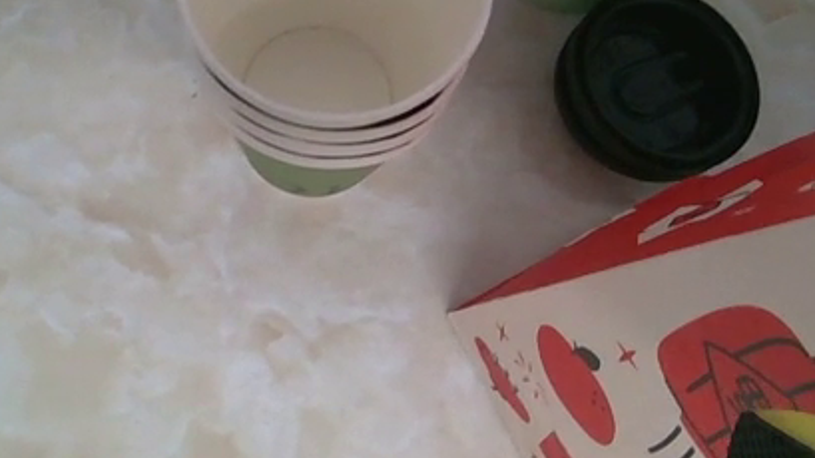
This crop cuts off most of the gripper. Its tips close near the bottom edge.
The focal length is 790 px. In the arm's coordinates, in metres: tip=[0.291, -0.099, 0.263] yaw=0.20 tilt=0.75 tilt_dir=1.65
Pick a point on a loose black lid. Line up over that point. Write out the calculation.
Loose black lid: pixel (656, 80)
Going straight down, the gripper lands at: (272, 405)
Offset right in the image ~ 0.175 m
Offset up in the image ~ 0.146 m
Image right, in the arm's axes = (cos(yaw), sin(yaw)) = (cos(0.20), sin(0.20)) = (0.980, 0.199)
Image up, in the arm's axes = (-sin(yaw), cos(yaw)) = (-0.199, 0.980)
Move = offset right * image right + offset up * image up = 0.175 * (0.980, 0.199) + 0.146 * (-0.199, 0.980) = (0.142, 0.178) m
New position = tip + move = (0.291, -0.099) + (0.142, 0.178) = (0.433, 0.079) m
Length of the move = sqrt(0.142**2 + 0.178**2) = 0.228 m
Lined up before the move (within 0.02 m)? 0.228 >= 0.02, so no
